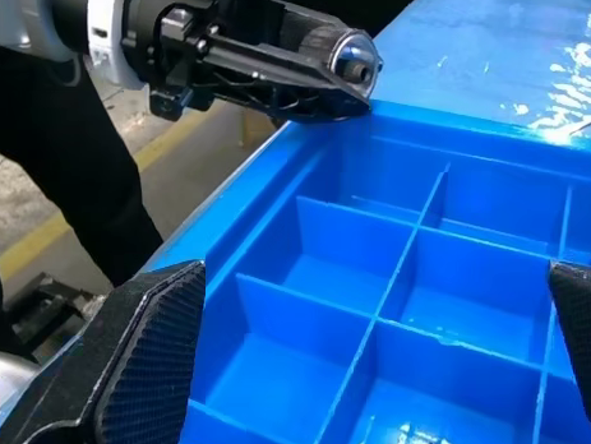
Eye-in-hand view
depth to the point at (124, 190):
82.1 centimeters.
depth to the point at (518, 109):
33.6 centimeters.
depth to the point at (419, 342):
16.2 centimeters.
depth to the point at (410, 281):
20.1 centimeters.
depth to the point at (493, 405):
16.2 centimeters.
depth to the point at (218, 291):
18.1 centimeters.
